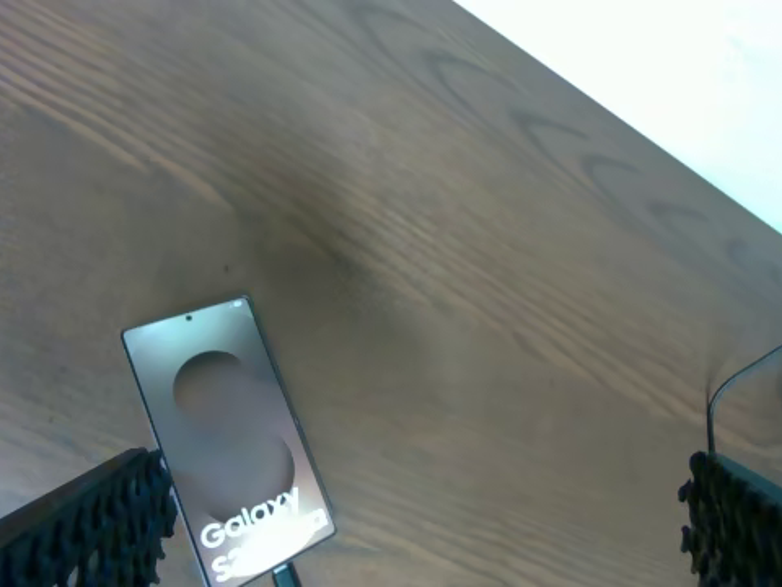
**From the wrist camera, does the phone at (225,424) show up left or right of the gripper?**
Left.

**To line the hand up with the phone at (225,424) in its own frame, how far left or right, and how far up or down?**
12.8 cm left / 13.7 cm down.

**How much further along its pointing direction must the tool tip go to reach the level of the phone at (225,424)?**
17.8 cm.

